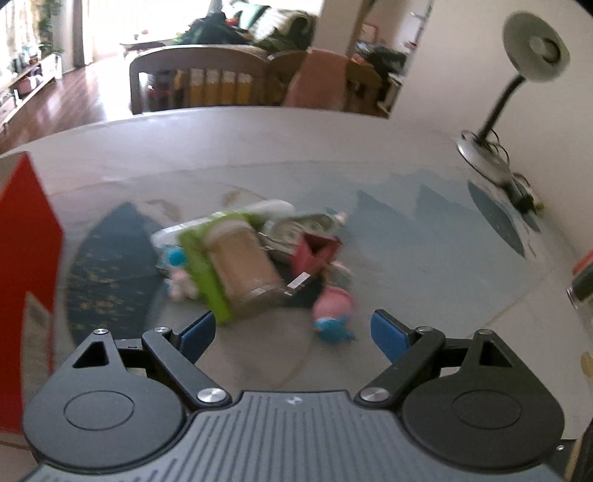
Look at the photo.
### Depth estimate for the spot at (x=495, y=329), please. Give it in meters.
0.260 m.

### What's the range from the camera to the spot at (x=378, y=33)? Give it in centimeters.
369.0 cm.

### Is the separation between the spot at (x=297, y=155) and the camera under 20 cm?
Nope.

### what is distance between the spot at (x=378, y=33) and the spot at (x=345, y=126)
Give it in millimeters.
5008 mm.

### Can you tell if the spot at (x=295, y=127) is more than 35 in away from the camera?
Nope.

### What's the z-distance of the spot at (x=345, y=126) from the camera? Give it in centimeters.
47.8 cm.

